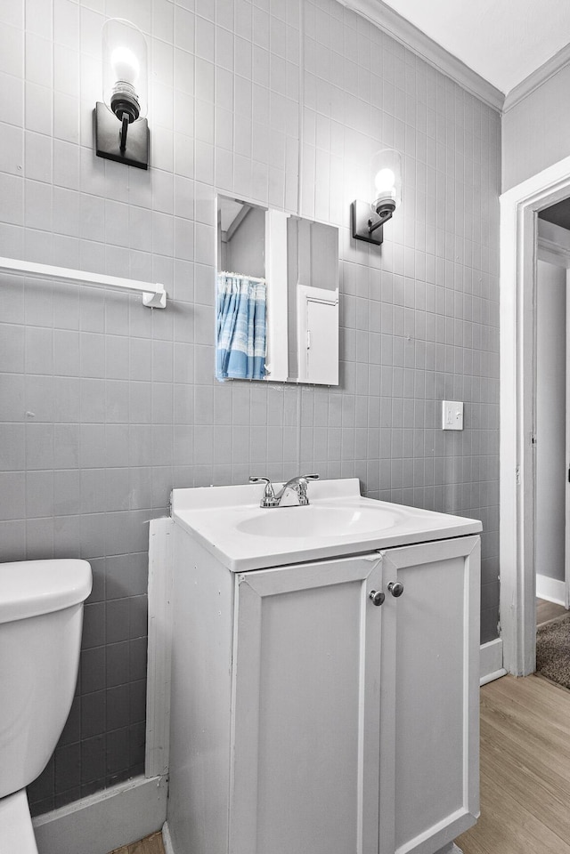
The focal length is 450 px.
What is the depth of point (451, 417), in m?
1.730
